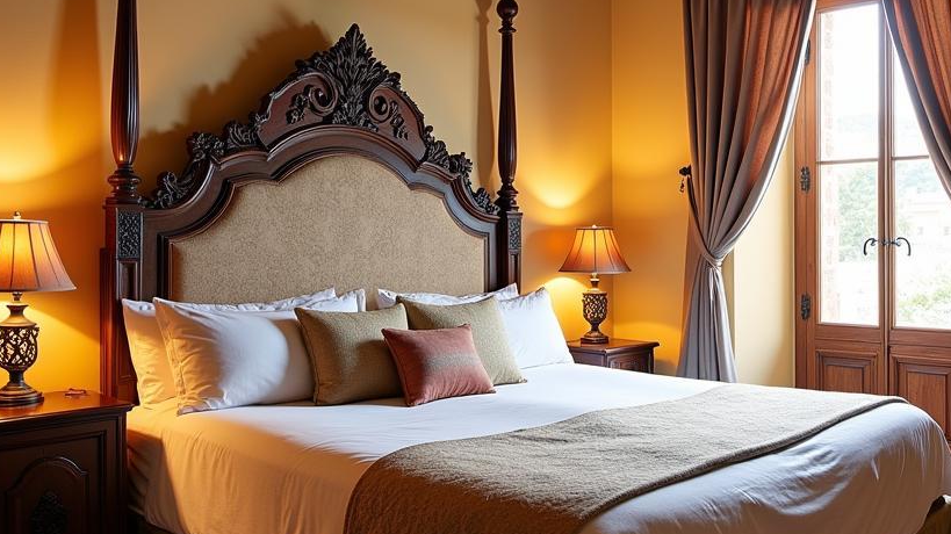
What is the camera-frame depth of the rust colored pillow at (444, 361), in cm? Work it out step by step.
Opposite edges: (382, 330), (493, 391)
True span across the view ≈ 44.5 cm
Span in the image = √((493 - 382)² + (391 - 330)²) = 127 px
Focal length ≈ 960 px
Depth = focal length · true span / span in the image = 960 · 44.5 / 127 = 336.4 cm
